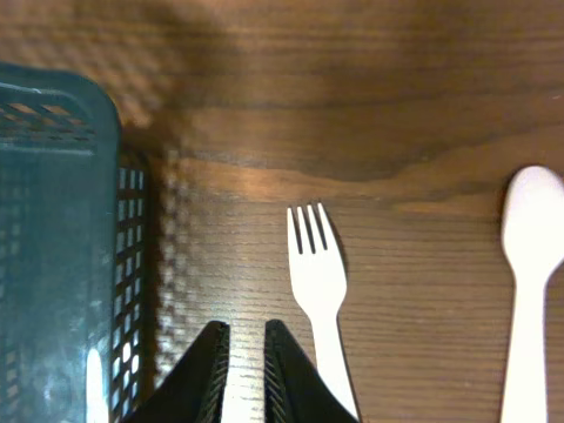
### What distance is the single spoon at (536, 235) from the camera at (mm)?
196 millimeters or so.

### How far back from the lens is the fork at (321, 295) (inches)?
It's about 7.7 inches away.

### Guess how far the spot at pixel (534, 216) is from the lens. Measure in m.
Close to 0.196 meters.

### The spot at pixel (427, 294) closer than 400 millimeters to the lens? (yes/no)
Yes

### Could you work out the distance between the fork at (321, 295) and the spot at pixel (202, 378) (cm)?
Roughly 13.5 centimeters.

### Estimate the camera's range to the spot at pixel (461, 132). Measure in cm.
The depth is 19.9 centimeters.

